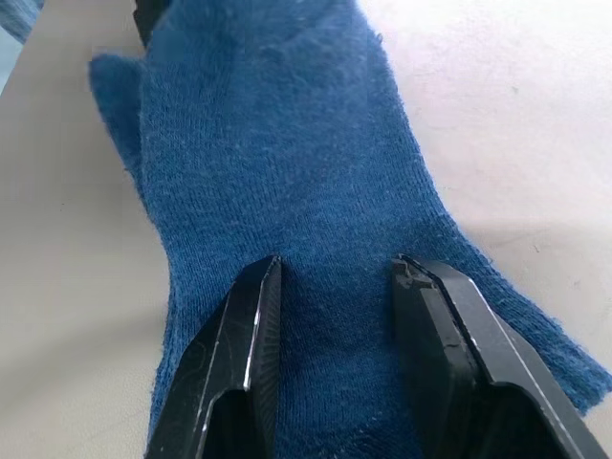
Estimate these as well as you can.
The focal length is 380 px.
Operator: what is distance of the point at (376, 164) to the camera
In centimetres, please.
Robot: about 10.7 cm
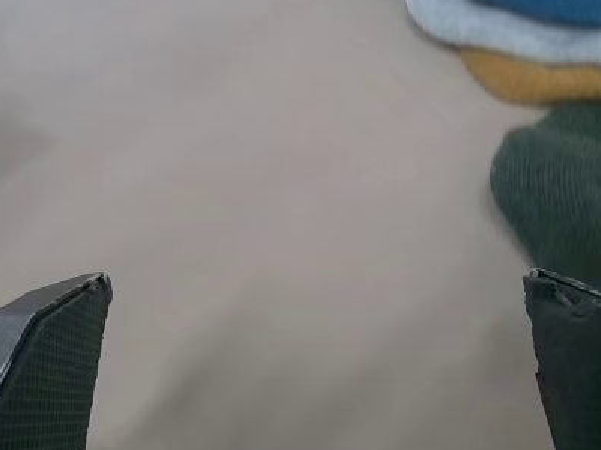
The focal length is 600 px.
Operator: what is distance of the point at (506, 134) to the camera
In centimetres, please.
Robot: about 17.1 cm
